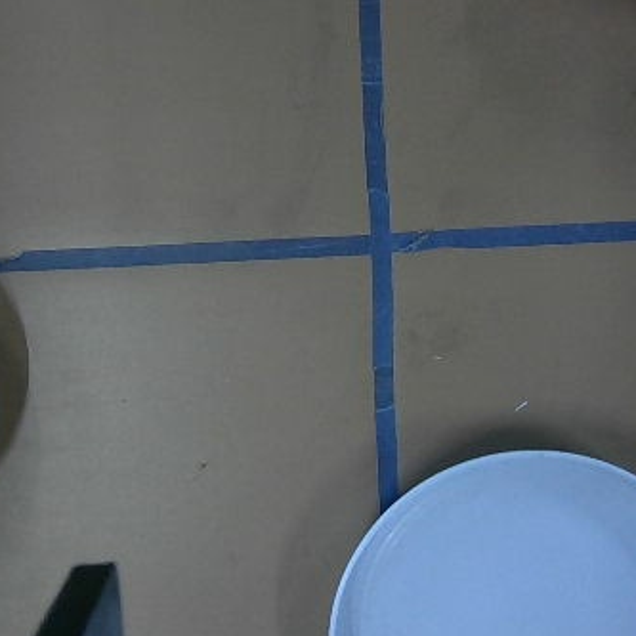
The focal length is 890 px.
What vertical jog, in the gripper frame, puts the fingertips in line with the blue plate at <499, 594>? down 0.149 m
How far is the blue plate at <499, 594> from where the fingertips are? approx. 0.333 m
